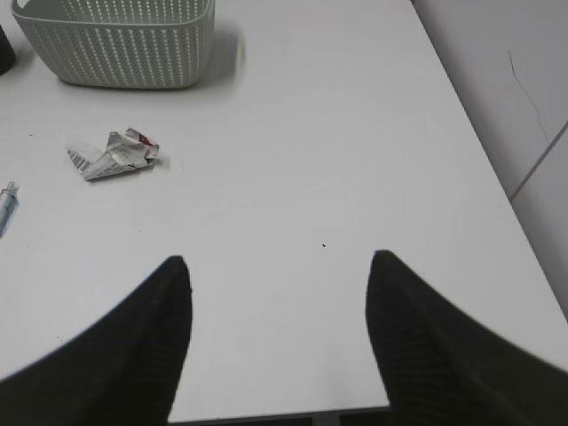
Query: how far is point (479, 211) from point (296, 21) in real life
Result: 36.6 centimetres
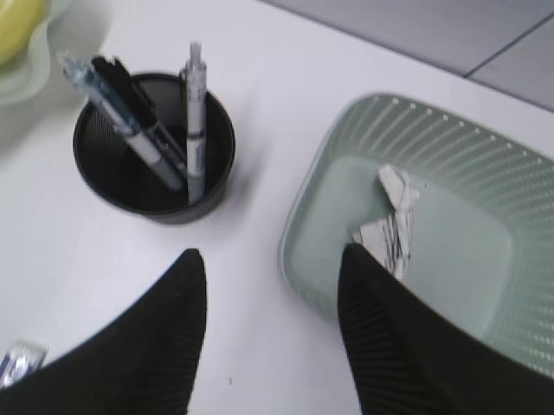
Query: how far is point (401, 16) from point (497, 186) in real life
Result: 14.3 centimetres
